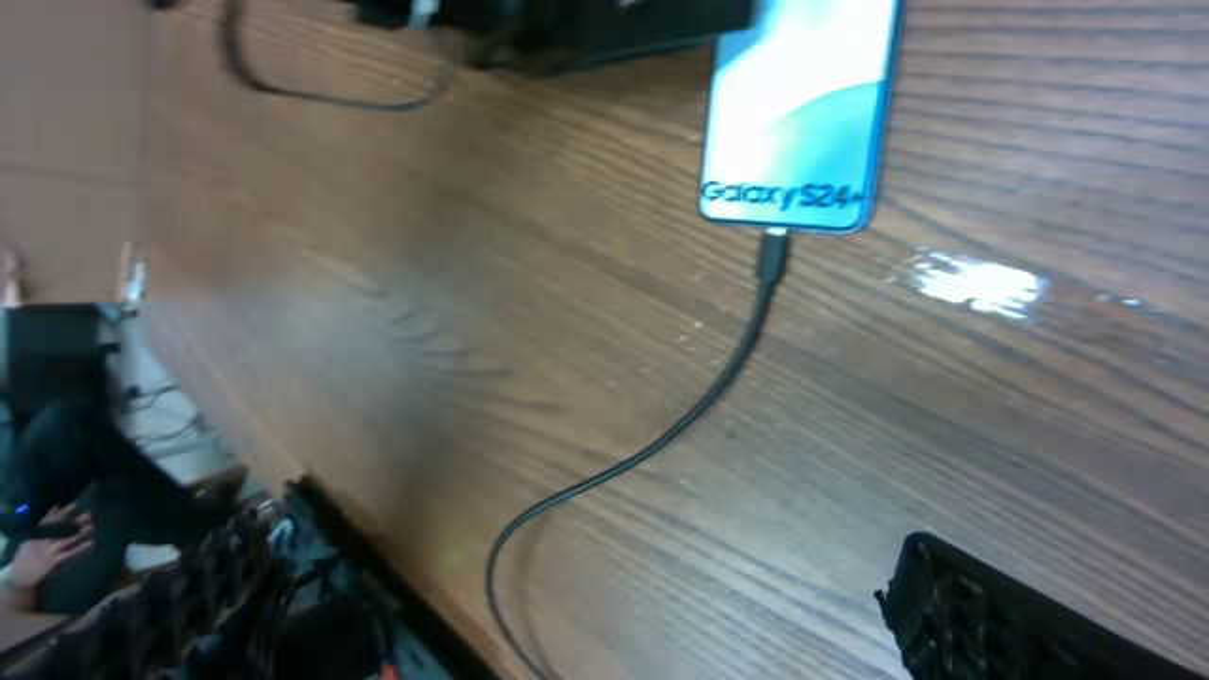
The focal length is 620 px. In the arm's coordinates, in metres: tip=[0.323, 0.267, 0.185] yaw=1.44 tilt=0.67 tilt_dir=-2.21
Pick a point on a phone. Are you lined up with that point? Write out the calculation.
Phone: pixel (803, 67)
Where the gripper would land, going straight down: (868, 378)
Error right in the picture ≈ -0.029 m
Error up in the picture ≈ 0.125 m
Picture right, in the arm's axes = (cos(yaw), sin(yaw)) = (cos(1.44), sin(1.44)) = (0.130, 0.991)
Picture up, in the arm's axes = (-sin(yaw), cos(yaw)) = (-0.991, 0.130)
Move = error right · picture right + error up · picture up = -0.029 · (0.130, 0.991) + 0.125 · (-0.991, 0.130) = (-0.128, -0.012) m
Target = tip + move = (0.323, 0.267) + (-0.128, -0.012) = (0.195, 0.255) m
Distance to move = √((-0.128)² + (-0.012)²) = 0.129 m
Lined up (within 0.02 m)? 0.129 ≥ 0.02, so no
